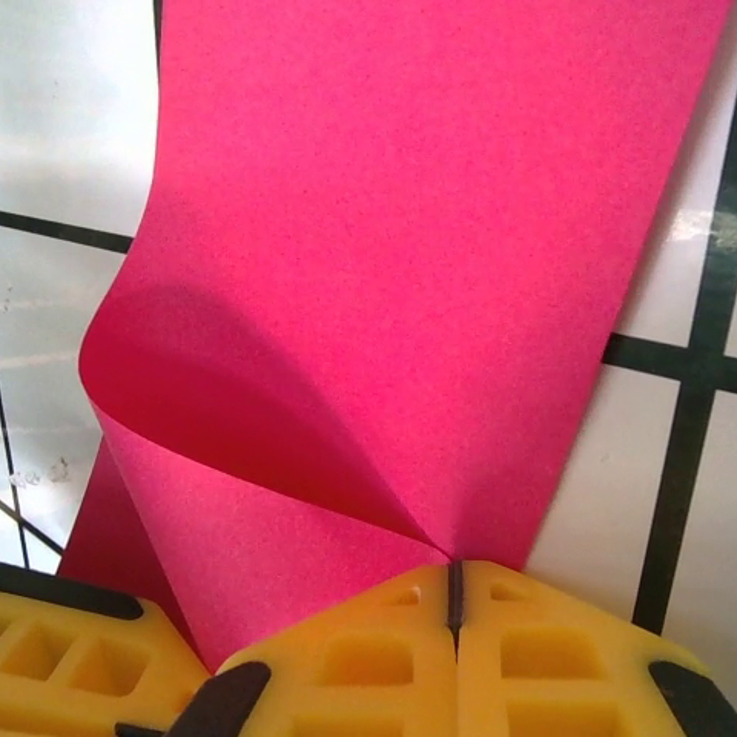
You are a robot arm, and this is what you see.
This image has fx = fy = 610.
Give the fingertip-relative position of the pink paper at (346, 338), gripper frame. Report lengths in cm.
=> Left 1.7 centimeters / up 3.5 centimeters / forward 2.1 centimeters
